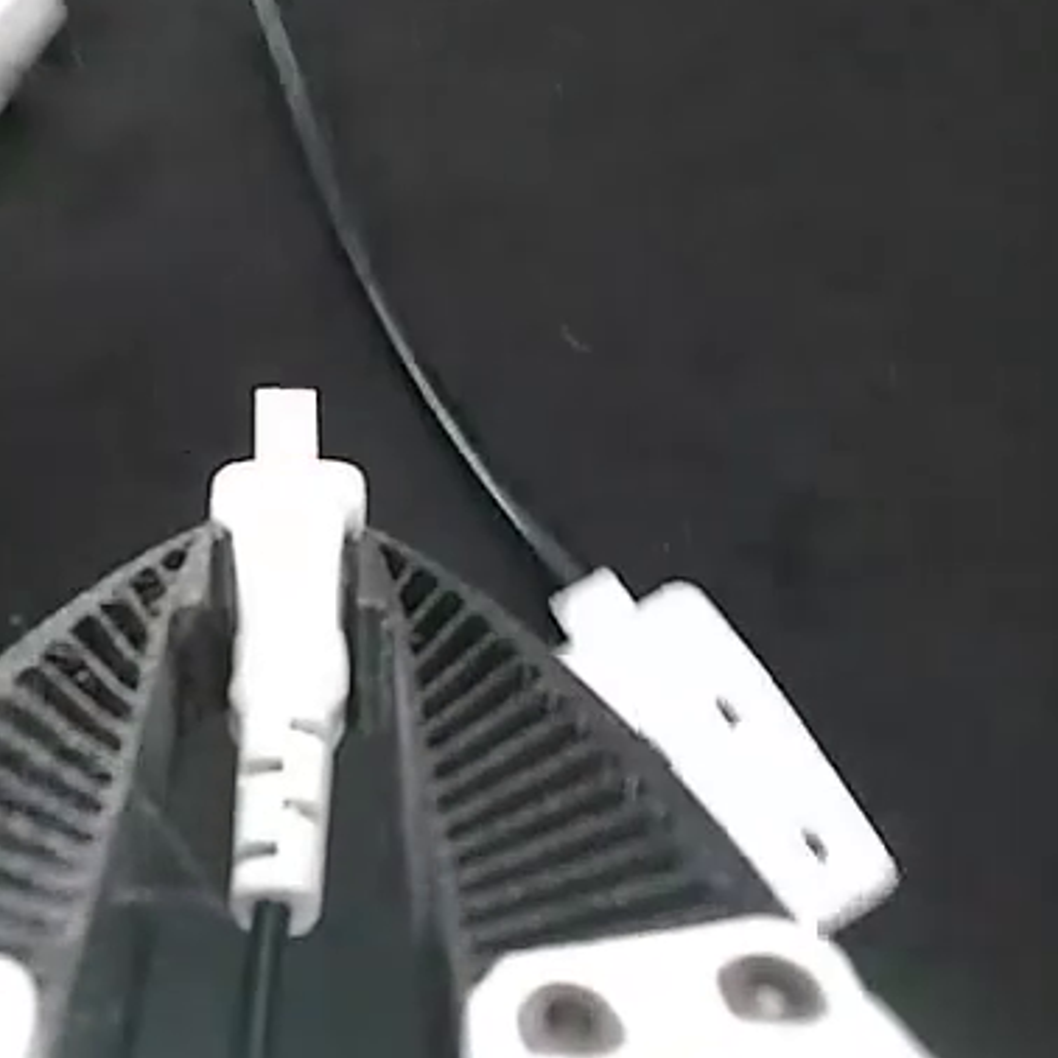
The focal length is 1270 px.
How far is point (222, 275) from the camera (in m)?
0.219
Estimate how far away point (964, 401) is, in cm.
22.0
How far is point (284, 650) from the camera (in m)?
0.121
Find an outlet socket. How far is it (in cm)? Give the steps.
Position in the image: (729, 748)
Opposite edges: (589, 578), (879, 900)
Size in pixels = √((879 − 589)² + (900 − 578)²) = 433 px
Physical size ≈ 6.5 cm
Distance from the camera = focal length × physical size ÷ size in pixels = 1270 × 6.5 ÷ 433 = 19.1 cm
